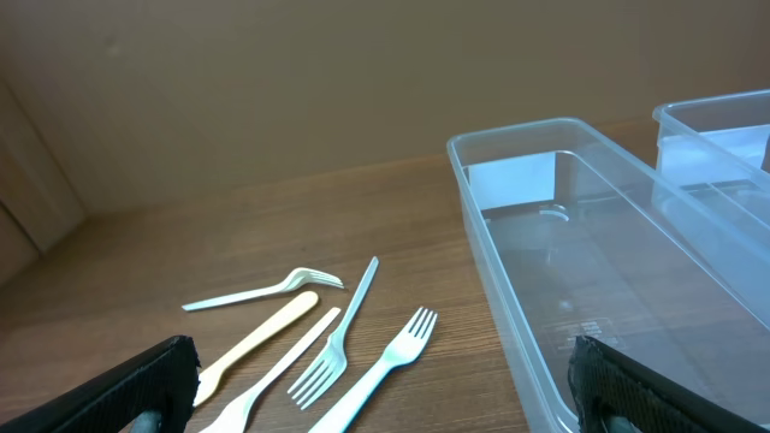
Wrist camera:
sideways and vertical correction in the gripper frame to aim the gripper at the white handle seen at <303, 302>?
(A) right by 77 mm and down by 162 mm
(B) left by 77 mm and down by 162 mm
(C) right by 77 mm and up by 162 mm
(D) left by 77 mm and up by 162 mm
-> (B) left by 77 mm and down by 162 mm
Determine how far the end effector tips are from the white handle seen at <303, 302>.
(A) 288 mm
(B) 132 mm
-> (A) 288 mm
